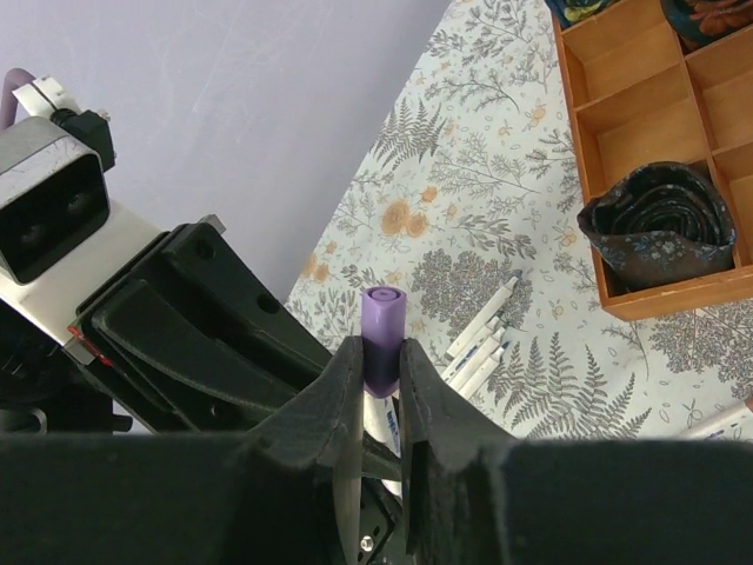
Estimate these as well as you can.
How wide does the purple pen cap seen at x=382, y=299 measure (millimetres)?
10

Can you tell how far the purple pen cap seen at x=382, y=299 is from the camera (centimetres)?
13.8

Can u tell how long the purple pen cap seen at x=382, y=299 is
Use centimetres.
3.2

